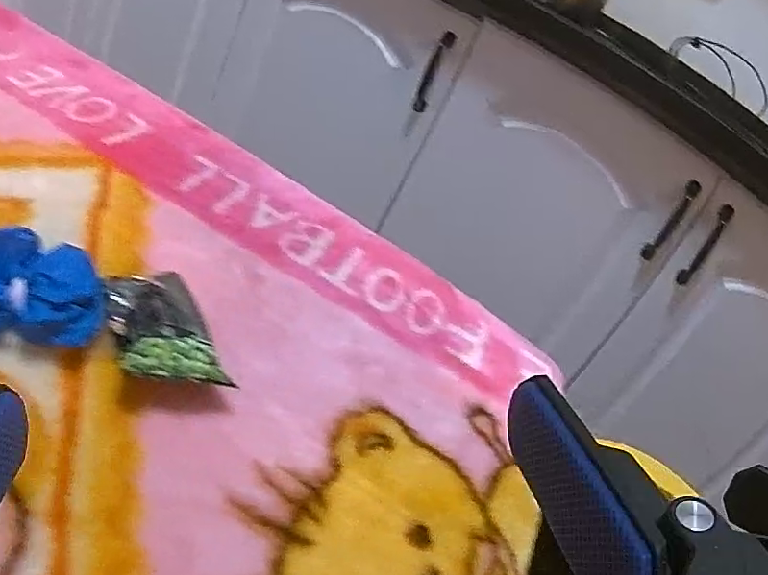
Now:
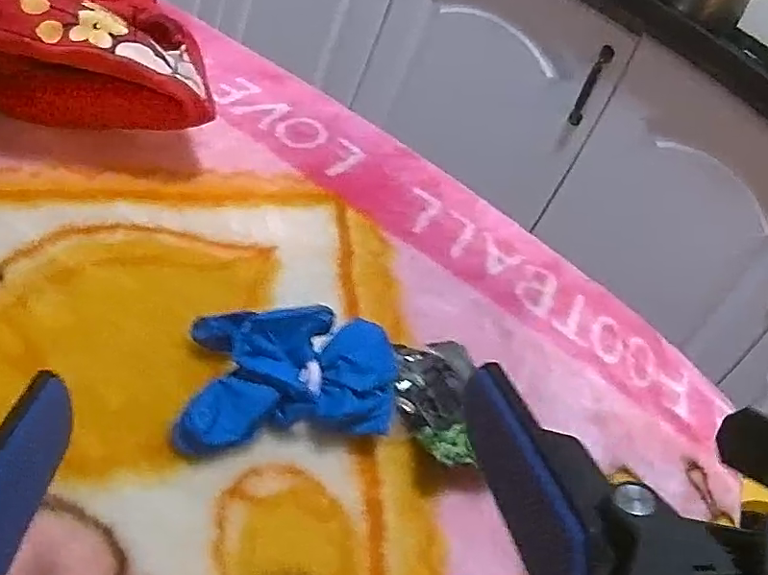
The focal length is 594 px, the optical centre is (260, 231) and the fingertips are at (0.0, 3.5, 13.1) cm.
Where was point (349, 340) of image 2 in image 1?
[53, 261]
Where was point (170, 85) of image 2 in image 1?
out of view
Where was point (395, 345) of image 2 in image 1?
[116, 274]
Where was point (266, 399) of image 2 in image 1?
out of view
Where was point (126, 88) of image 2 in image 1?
out of view
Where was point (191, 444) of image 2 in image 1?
out of view
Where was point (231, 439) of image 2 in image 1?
out of view
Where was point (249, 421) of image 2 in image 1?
out of view
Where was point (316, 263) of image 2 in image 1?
[68, 213]
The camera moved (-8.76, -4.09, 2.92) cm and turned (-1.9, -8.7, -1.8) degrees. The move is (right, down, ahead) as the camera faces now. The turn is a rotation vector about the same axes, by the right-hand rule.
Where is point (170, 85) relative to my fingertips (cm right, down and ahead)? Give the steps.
Same point in image 1: out of view, so can't triangulate
Depth by eye ≈ 29.2 cm
Right of the camera ≈ -4.5 cm
Down from the camera ≈ -7.4 cm
Offset = (right, down, depth) - fingertips = (-4.5, -7.4, 29.2) - (0.0, 3.5, 13.1) = (-4.5, -10.9, 16.1) cm
Would the fingertips close on that exact spot? no
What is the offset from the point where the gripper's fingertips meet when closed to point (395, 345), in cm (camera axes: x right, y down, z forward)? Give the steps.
Same point in image 1: (116, 274)
Lens distortion: small
Without the rotation = (116, 274) rotated by (1.9, 8.7, 1.8) degrees = (208, 250)
Disparity in x = 208 - 395 = -187 px
Pixels from centre = 208 - 260 = -52 px
Depth = (focal length × move right - pixels from centre × move ahead) / disparity = (594 × (-8.76) - (-52) × 2.92) / (-187) = (-5203.44 - (-151.84)) / (-187) = -5051.6 / (-187) = 27.0 cm
Right of the camera ≈ 6.4 cm
Down from the camera ≈ 5.3 cm
Offset = (right, down, depth) - fingertips = (6.4, 5.3, 27.0) - (0.0, 3.5, 13.1) = (6.4, 1.8, 13.9) cm
Would the fingertips close on that exact spot? no
